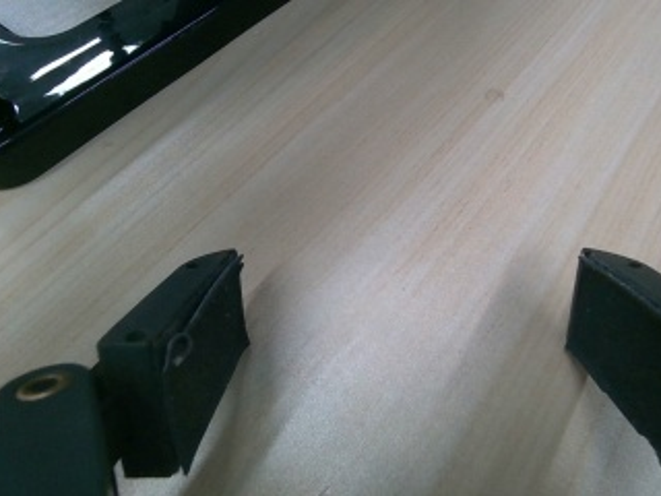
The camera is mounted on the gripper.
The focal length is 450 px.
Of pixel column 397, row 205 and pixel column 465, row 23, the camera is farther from pixel column 465, row 23.
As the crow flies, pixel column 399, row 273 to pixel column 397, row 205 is 2 cm.
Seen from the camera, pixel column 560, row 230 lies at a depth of 11 cm.
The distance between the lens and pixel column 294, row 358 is 10 cm.
